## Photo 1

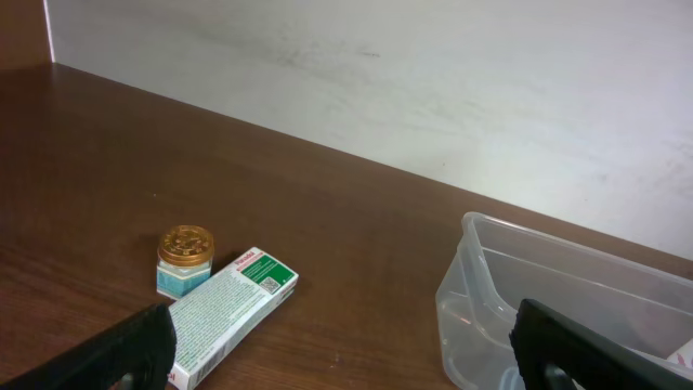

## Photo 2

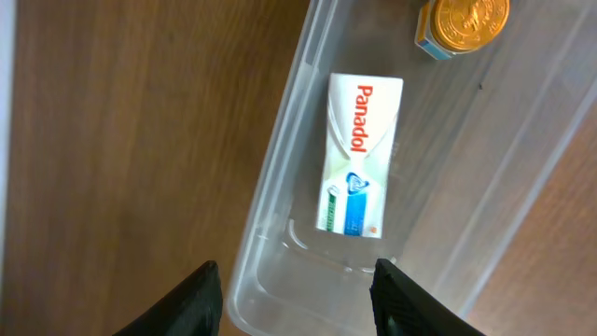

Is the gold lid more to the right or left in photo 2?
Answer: Right
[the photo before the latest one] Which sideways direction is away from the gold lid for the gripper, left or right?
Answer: Right
